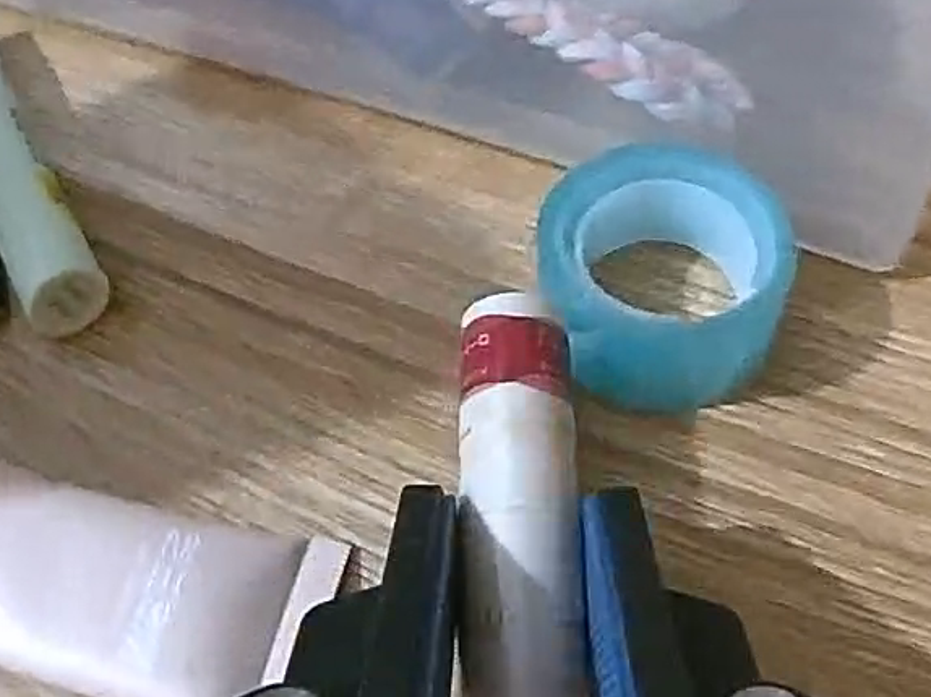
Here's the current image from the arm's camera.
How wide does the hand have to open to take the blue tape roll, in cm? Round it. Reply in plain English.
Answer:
The blue tape roll is approximately 4 cm in width.
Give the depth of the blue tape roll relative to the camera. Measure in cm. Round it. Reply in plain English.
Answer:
The camera is separated from the blue tape roll by 16 cm.
